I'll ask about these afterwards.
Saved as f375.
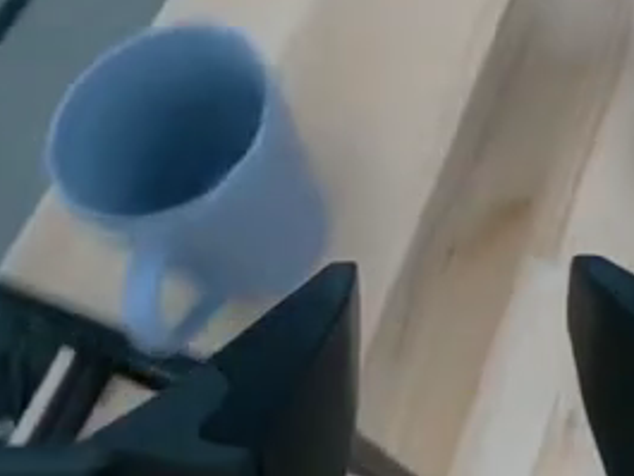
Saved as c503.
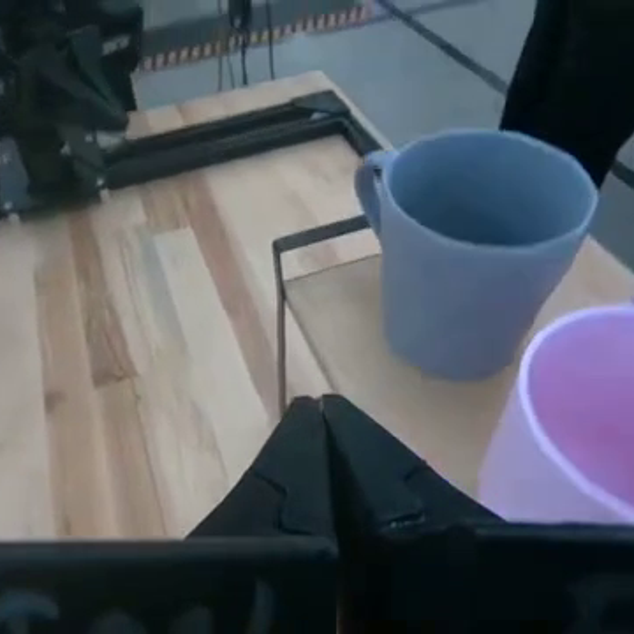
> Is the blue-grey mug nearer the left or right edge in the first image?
Left.
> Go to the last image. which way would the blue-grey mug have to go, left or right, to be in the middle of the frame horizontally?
Left.
